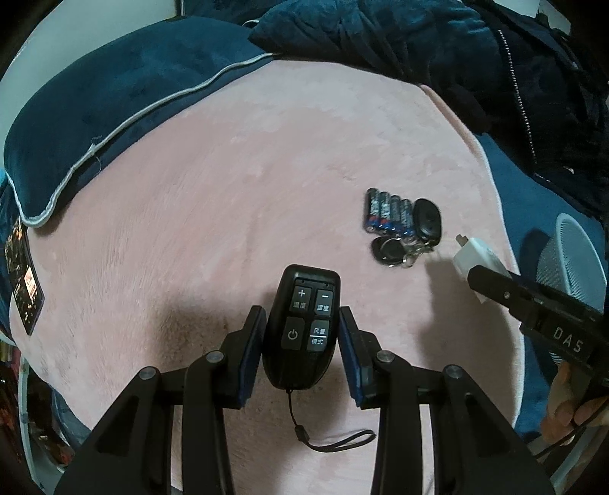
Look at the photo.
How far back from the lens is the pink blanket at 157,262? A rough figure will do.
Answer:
160 millimetres
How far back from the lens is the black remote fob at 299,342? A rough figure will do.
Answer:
97 millimetres
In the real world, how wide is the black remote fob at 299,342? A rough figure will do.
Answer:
32 millimetres
